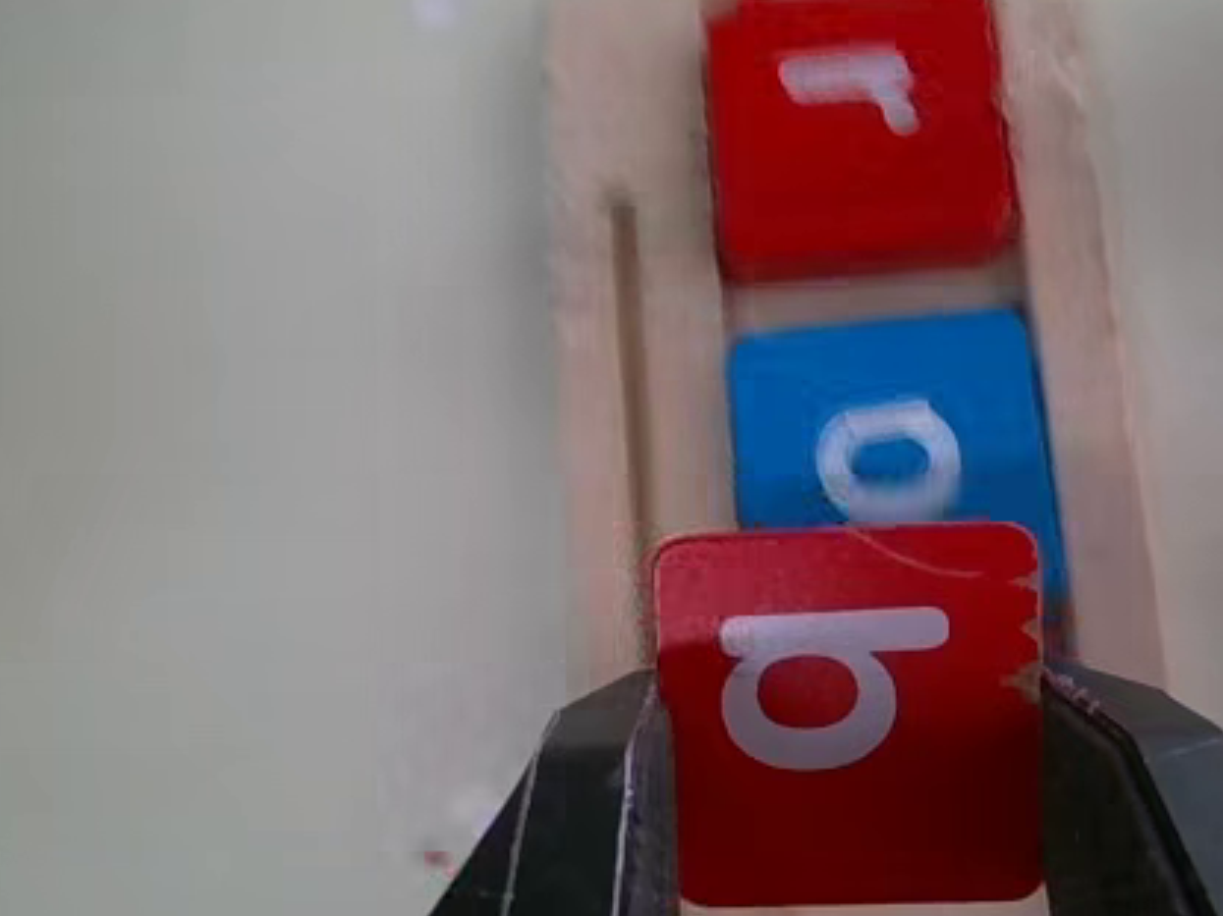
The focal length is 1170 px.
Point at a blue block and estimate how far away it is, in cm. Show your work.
Location: (876, 422)
Edges: (734, 480), (1048, 453)
Apparent span = √((1048 - 734)² + (480 - 453)²) = 315 px
Actual span ≈ 3.1 cm
Distance = focal length · actual span / apparent span = 1170 · 3.1 / 315 = 11.5 cm
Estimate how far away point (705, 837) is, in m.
0.095
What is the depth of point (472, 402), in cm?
12.7
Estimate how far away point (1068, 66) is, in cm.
12.3
